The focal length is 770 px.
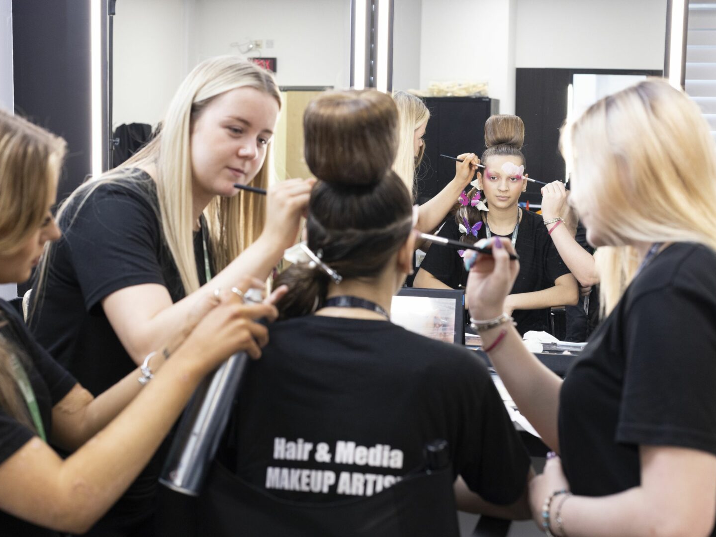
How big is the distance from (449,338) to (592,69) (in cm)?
95

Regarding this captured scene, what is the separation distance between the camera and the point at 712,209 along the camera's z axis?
915mm

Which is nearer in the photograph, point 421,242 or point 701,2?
point 421,242

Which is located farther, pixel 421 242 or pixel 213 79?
pixel 421 242

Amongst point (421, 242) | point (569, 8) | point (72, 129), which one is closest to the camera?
point (421, 242)

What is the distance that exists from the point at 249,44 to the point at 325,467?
79.5 inches

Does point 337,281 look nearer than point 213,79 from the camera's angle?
Yes

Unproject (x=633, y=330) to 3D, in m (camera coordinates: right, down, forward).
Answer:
(0.30, 0.07, 0.84)

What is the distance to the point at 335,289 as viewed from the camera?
0.99 meters

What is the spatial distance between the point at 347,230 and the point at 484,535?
18.4 inches

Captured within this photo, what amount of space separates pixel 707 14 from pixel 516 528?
188 cm

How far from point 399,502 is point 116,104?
2280 mm

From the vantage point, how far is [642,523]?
0.82 m

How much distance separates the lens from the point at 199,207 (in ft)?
4.57

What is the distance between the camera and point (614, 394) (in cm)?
89

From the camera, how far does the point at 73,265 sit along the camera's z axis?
3.89ft

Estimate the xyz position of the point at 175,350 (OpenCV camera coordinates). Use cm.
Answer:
(-24, 11, 102)

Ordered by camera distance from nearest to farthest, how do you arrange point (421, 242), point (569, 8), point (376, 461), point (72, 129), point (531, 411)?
point (376, 461), point (531, 411), point (421, 242), point (569, 8), point (72, 129)

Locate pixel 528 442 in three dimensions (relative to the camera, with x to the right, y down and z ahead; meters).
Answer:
(0.33, 0.34, 1.52)

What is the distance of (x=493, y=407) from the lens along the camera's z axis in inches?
37.4

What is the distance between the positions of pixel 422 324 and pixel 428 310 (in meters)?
0.04

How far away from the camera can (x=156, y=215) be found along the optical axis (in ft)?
4.13

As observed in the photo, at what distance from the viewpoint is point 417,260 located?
2.32m
